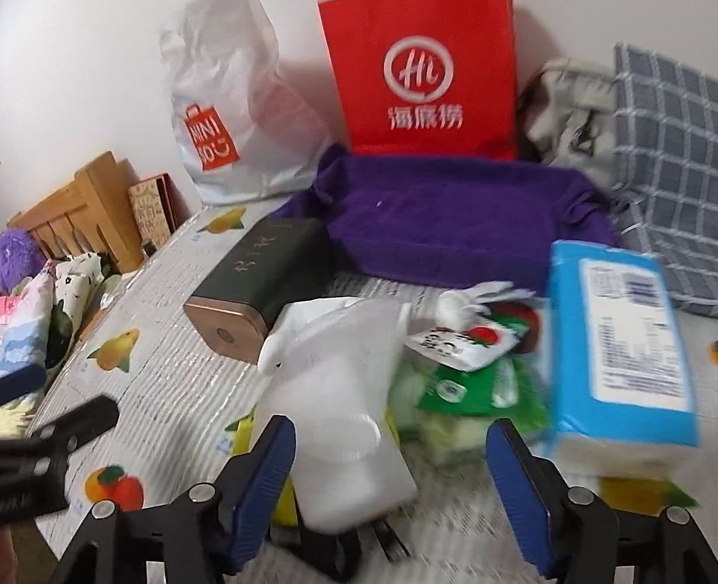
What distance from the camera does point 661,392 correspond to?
0.438 feet

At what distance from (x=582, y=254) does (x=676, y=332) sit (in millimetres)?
89

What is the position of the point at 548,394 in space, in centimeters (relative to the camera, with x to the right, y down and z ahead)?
(11.6, 6.1, 19.1)

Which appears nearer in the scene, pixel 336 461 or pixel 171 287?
pixel 336 461

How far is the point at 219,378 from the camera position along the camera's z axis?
0.927 feet

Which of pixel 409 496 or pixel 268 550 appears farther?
pixel 268 550

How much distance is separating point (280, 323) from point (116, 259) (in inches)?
39.45

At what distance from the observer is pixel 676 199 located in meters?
0.274

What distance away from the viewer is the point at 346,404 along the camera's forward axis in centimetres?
16.0

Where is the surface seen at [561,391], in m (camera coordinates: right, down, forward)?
(0.101, 0.049, 0.155)

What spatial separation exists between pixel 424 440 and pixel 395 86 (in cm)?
40.5

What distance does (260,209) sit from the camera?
0.498m

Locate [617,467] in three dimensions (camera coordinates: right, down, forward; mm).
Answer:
(143, 94, 143)

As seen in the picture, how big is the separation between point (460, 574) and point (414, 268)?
0.235 meters

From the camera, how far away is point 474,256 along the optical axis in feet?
0.911

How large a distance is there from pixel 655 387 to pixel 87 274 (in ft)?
4.481

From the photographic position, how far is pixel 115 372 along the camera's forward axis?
31.5cm

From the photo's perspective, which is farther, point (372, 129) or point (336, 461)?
point (372, 129)

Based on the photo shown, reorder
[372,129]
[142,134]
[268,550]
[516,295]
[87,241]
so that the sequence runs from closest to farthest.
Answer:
[268,550], [516,295], [372,129], [142,134], [87,241]

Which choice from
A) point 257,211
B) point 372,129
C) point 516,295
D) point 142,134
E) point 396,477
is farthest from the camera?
point 142,134

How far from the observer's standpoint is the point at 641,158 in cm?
27.3

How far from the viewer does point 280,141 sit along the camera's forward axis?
446 mm

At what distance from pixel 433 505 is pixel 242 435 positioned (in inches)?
4.89
